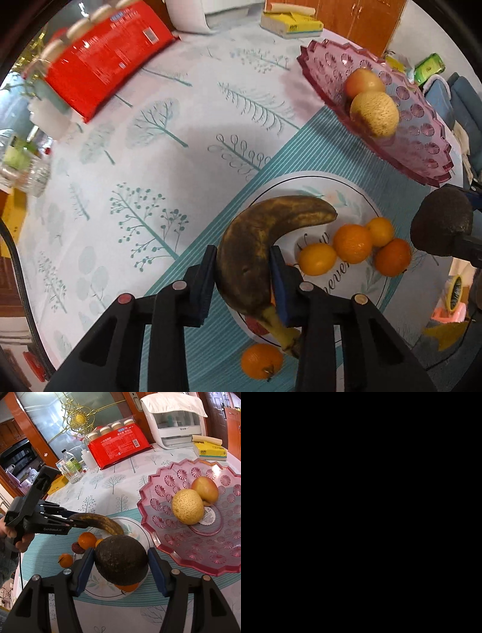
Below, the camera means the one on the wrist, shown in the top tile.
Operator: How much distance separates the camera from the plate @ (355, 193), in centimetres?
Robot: 18.8
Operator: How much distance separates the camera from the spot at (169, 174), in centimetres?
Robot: 20.3
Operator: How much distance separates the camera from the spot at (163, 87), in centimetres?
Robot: 25.1
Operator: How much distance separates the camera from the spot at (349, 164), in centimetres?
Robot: 19.9
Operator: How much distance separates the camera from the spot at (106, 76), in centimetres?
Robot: 21.4
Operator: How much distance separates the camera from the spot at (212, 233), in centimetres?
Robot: 18.3
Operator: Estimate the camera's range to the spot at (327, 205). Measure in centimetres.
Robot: 15.3
